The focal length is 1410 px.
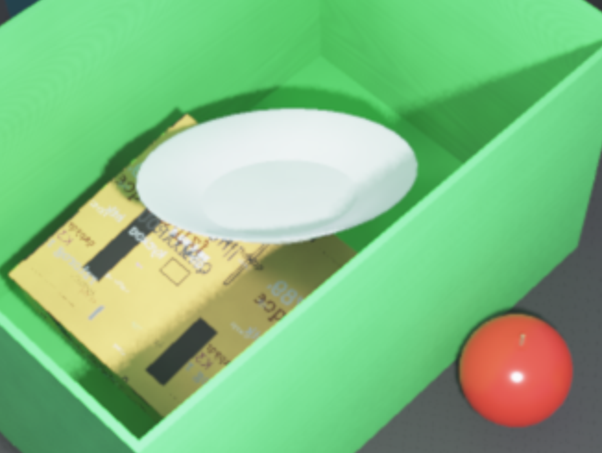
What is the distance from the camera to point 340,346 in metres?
0.785

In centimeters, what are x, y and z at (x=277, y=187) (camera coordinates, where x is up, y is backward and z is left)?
(2.5, -90.8, 1.5)

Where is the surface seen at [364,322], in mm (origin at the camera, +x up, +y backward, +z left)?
(-54, -790, -36)

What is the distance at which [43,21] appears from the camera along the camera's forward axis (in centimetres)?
85.2

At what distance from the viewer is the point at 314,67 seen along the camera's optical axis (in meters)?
1.101

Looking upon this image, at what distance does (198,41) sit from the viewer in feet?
3.209

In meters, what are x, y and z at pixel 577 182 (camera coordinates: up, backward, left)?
(0.029, -0.916, -0.180)

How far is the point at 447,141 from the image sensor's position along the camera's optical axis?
1042 mm

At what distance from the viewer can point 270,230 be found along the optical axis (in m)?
0.862

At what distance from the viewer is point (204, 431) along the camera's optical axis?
0.717 metres

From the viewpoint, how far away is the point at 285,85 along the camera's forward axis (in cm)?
109.1

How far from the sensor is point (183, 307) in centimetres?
89.8

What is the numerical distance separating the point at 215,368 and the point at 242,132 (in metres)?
0.170
